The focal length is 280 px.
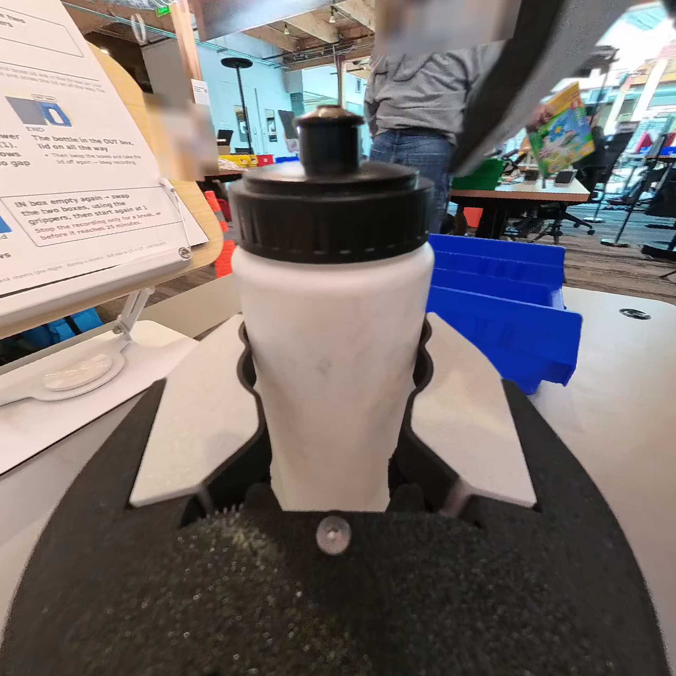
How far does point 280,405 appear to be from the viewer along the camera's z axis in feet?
0.350

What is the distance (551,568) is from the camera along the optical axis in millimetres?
48

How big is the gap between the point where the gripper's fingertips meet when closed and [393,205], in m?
0.077

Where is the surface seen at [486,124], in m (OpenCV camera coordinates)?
(0.043, -0.062, 0.083)

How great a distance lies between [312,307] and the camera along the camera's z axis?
79mm

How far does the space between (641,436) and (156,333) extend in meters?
0.549

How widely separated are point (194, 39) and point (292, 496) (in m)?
7.171

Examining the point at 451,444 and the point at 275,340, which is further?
the point at 275,340

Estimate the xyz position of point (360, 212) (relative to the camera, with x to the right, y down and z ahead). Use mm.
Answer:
(5, -31, 69)

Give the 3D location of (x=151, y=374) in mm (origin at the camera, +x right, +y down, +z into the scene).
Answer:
(-214, 41, 326)

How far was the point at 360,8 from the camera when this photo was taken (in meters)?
4.979

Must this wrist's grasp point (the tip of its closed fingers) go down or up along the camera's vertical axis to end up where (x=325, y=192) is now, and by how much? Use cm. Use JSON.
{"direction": "up", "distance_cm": 2.6}

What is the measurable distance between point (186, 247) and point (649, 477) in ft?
1.449

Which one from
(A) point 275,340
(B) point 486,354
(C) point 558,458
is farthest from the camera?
(B) point 486,354

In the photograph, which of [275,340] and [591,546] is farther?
[275,340]

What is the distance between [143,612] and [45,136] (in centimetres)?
35.4

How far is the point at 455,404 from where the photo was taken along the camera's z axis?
7.9 centimetres

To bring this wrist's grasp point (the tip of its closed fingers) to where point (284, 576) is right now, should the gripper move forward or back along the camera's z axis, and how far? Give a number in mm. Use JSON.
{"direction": "back", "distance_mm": 99}

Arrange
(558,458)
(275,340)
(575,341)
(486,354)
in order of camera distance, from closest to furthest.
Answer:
(558,458), (275,340), (575,341), (486,354)

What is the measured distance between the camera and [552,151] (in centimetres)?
131.1

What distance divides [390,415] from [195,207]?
33.3 cm

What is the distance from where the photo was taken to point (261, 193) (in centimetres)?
7.3

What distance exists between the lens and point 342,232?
7.1 cm

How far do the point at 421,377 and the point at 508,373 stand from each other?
234 mm

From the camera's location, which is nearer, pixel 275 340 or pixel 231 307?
pixel 275 340

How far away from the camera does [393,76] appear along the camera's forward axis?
1.079 m

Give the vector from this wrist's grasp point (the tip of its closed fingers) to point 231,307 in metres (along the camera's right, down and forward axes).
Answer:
(-0.176, -0.040, 0.328)
